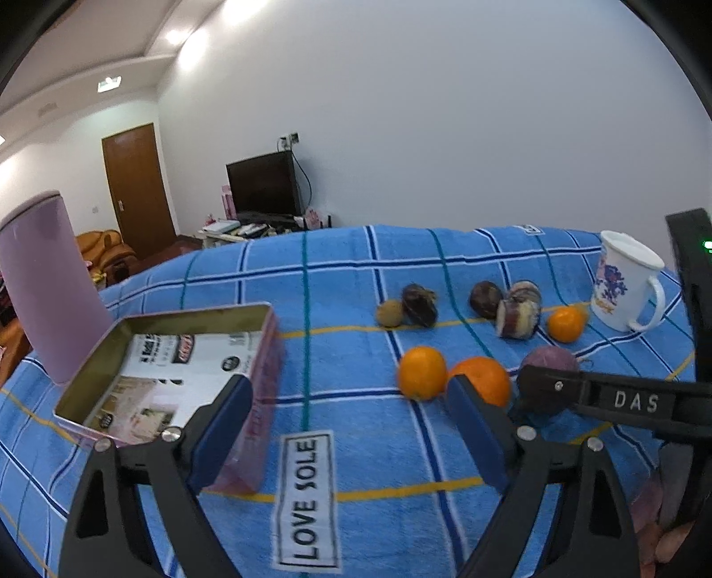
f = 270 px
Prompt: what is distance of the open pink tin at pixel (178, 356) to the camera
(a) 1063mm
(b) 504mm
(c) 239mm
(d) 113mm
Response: c

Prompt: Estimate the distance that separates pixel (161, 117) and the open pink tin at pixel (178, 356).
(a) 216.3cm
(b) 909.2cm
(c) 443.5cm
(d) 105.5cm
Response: c

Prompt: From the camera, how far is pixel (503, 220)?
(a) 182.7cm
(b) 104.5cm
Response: b

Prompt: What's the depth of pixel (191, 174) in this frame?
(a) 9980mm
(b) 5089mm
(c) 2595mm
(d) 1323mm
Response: c

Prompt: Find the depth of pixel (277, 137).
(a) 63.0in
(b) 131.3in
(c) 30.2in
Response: a

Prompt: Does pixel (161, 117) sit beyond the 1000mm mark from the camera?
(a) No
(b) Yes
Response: b

